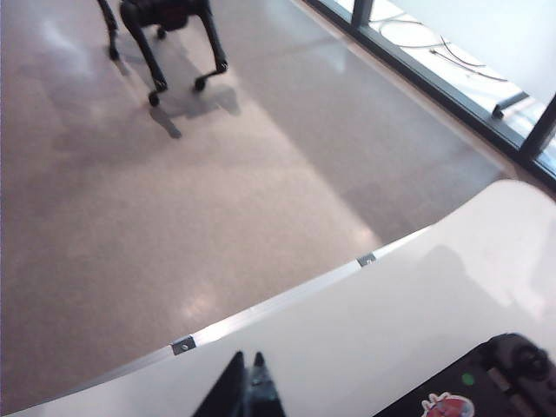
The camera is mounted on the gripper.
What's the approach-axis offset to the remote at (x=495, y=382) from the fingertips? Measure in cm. 16.8
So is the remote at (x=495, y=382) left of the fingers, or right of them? right
